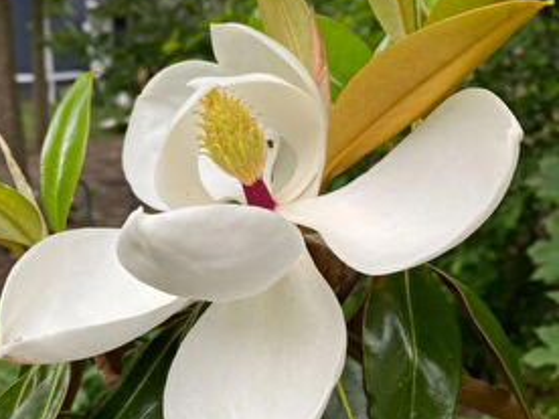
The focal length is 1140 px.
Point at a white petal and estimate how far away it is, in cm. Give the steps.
Pixel: (422, 189)
Opposite edges: (333, 249), (517, 122)
Apparent span = sqrt((517 - 333)^2 + (249 - 122)^2) = 224 px
Real span: about 8.2 cm
Distance = focal length * real span / apparent span = 1140 * 8.2 / 224 = 41.7 cm
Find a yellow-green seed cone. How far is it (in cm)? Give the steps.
Pixel: (231, 136)
Opposite edges: (209, 92), (254, 181)
Apparent span = sqrt((254 - 209)^2 + (181 - 92)^2) = 100 px
Real span: about 4.0 cm
Distance = focal length * real span / apparent span = 1140 * 4.0 / 100 = 45.6 cm
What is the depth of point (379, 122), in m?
0.442
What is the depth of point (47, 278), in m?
0.447
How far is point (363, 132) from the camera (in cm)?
44.9
